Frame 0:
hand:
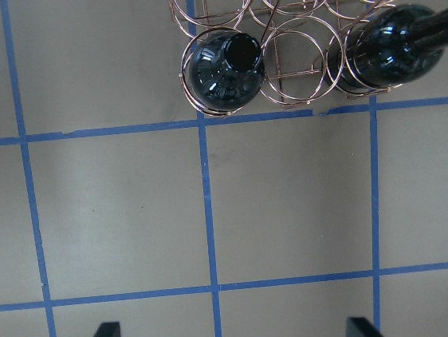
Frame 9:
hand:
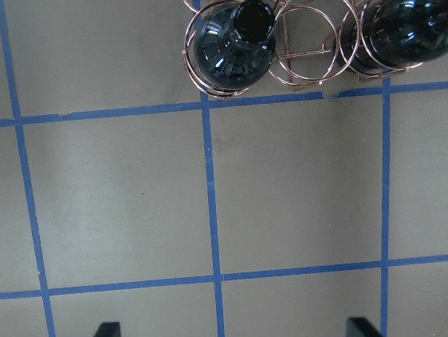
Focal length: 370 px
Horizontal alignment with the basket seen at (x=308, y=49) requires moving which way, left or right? That's right.
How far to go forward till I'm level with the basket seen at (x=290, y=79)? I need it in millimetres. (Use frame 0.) Around 357 millimeters to go.
